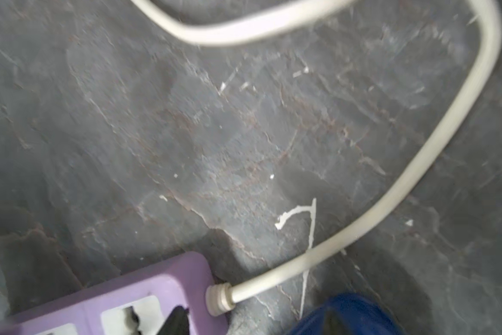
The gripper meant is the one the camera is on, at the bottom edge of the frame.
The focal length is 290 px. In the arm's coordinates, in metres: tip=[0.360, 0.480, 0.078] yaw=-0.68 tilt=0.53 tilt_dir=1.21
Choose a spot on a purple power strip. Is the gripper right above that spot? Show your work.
Purple power strip: at (176, 280)
Spot straight below the gripper: (261, 320)
Offset right in the image ≈ -0.044 m
Offset up in the image ≈ -0.001 m
Image right, in the arm's axes = (cos(yaw), sin(yaw)) = (cos(-0.68), sin(-0.68)) = (0.778, -0.629)
Image up, in the arm's axes = (-sin(yaw), cos(yaw)) = (0.629, 0.778)
Move = offset right × image right + offset up × image up = -0.044 × (0.778, -0.629) + (-0.001) × (0.629, 0.778) = (-0.035, 0.027) m
Target = tip + move = (0.360, 0.480) + (-0.035, 0.027) = (0.325, 0.507) m
Length of the move = √((-0.035)² + 0.027²) = 0.044 m
Lined up (within 0.02 m)? 0.044 ≥ 0.02, so no
